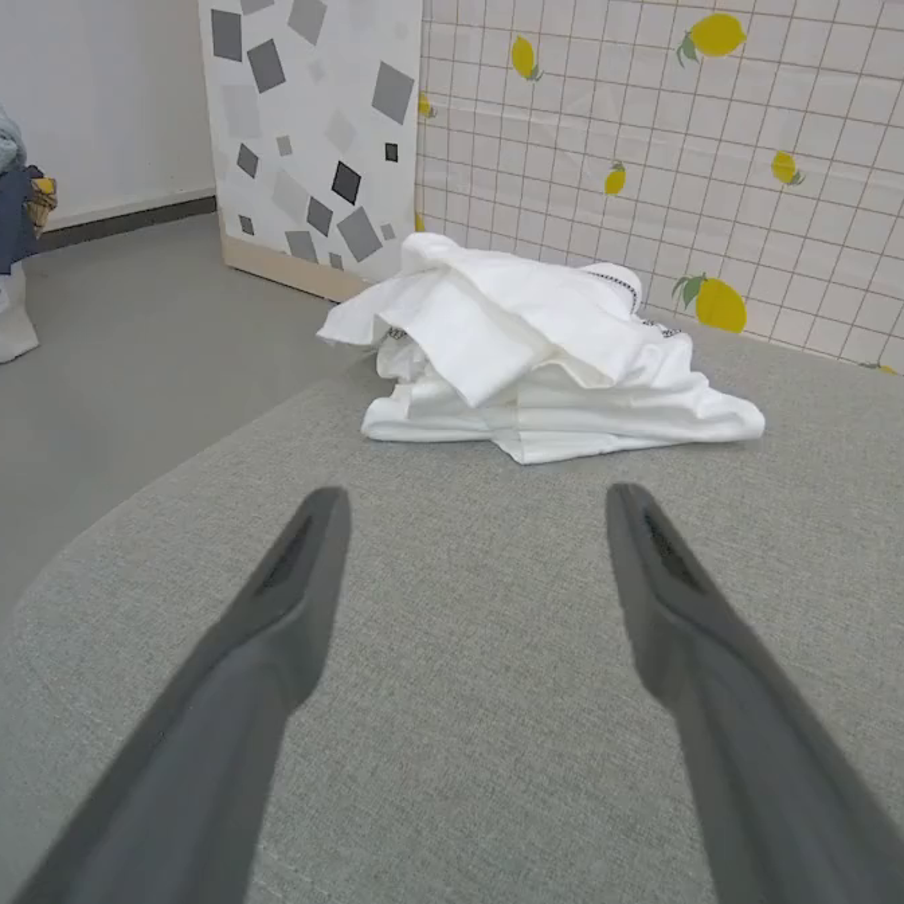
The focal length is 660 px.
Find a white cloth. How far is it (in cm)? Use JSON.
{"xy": [525, 360], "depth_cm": 32.1}
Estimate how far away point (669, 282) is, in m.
1.035
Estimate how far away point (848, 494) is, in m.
0.334
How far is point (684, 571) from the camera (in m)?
0.089
